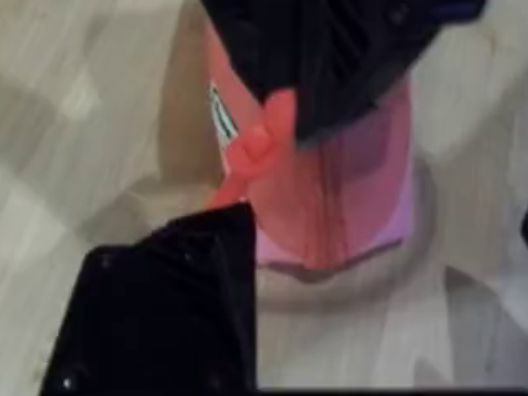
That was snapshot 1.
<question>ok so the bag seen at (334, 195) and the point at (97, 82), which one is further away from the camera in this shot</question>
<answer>the point at (97, 82)</answer>
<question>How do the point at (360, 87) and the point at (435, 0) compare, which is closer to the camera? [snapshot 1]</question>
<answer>the point at (435, 0)</answer>
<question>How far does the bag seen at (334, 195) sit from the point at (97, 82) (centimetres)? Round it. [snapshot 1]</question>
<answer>15 centimeters</answer>
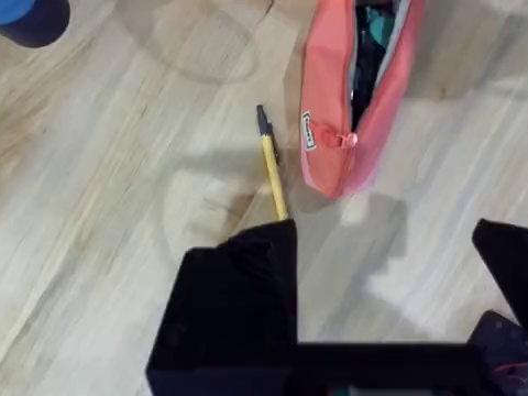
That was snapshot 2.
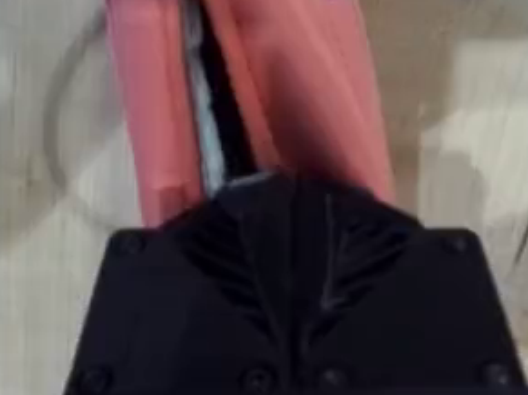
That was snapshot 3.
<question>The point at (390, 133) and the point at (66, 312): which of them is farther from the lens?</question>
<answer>the point at (66, 312)</answer>
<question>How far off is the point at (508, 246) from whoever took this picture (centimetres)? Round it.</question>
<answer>28 centimeters</answer>
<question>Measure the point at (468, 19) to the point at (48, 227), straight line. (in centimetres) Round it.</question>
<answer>20 centimeters</answer>
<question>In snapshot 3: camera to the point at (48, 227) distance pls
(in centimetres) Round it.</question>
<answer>30 centimeters</answer>
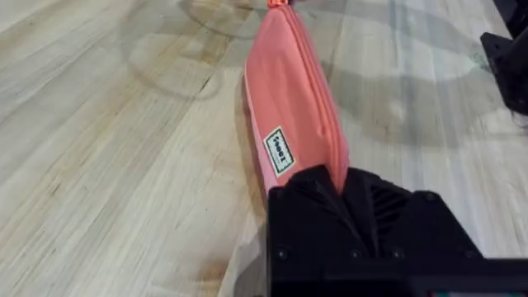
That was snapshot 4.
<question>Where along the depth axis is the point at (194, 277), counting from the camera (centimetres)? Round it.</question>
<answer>21 centimeters</answer>
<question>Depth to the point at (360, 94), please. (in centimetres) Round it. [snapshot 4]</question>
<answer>37 centimeters</answer>
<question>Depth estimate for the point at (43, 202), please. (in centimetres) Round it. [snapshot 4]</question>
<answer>23 centimeters</answer>
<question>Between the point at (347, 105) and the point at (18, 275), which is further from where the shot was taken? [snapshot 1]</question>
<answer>the point at (18, 275)</answer>
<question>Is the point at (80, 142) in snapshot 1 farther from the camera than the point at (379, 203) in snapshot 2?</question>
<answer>no</answer>
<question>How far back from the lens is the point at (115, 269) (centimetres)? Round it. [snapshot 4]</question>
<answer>21 centimeters</answer>
